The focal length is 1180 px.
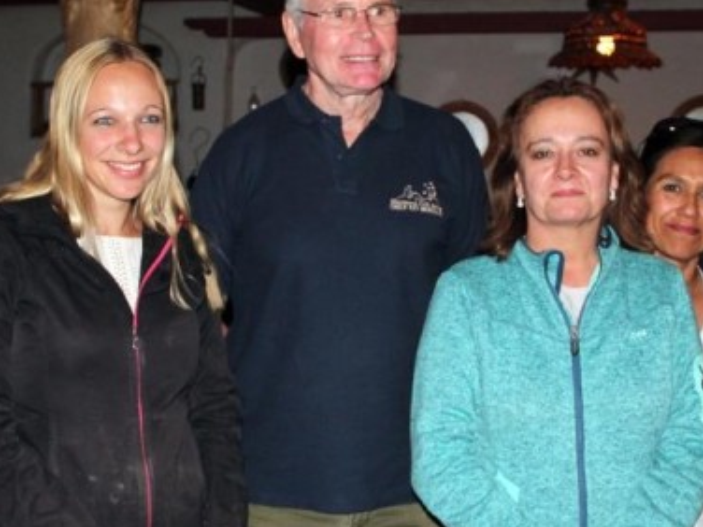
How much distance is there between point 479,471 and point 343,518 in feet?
1.36

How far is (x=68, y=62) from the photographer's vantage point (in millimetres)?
2131

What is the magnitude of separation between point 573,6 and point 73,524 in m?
9.50

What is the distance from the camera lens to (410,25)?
34.1 feet

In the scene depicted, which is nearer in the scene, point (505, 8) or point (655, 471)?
point (655, 471)

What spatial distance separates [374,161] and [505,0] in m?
8.77

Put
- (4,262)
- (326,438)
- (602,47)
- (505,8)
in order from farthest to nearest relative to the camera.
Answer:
(505,8) → (602,47) → (326,438) → (4,262)

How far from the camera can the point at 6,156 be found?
38.6 feet

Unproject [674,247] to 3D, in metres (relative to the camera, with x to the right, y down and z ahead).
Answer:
(0.69, -0.03, 2.51)

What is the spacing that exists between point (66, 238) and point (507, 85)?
941cm

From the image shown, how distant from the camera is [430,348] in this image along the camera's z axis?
84.8 inches

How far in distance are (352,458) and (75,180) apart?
778 millimetres

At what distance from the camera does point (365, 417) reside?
93.4 inches

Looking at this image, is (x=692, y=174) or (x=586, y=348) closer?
(x=586, y=348)

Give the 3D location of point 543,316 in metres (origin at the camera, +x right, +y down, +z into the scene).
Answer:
(0.35, 0.10, 2.13)

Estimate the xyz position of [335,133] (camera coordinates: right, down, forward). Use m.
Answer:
(-0.03, -0.27, 2.47)

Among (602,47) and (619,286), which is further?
(602,47)

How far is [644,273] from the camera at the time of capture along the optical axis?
7.31 ft

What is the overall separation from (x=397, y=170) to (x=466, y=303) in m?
0.43

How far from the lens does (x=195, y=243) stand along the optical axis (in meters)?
2.27

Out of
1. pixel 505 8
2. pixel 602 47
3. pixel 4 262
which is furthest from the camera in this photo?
pixel 505 8

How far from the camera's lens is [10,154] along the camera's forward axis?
38.6 ft

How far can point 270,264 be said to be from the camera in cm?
240
